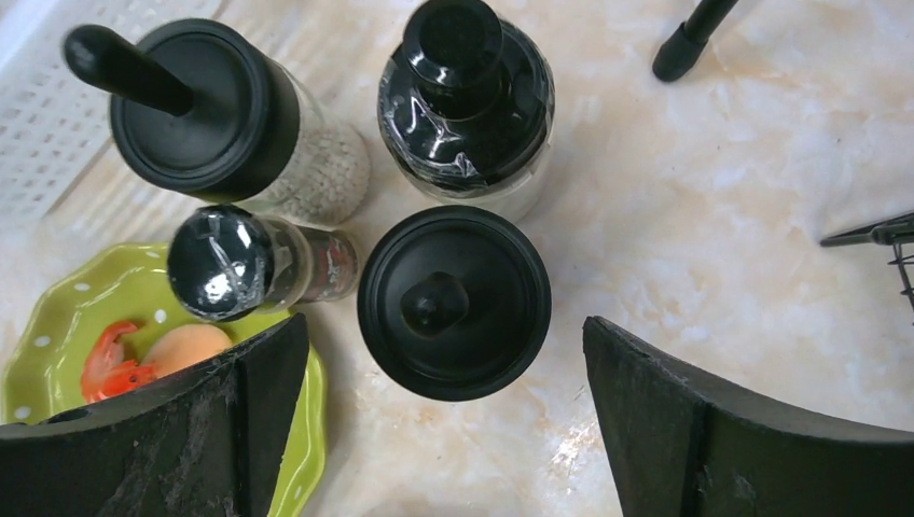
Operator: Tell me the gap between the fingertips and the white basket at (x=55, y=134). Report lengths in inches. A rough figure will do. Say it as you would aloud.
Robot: Nine inches.
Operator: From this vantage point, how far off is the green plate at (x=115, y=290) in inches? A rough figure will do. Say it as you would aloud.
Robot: Eleven inches.
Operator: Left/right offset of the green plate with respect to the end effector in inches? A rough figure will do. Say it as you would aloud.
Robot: Left by eight inches.
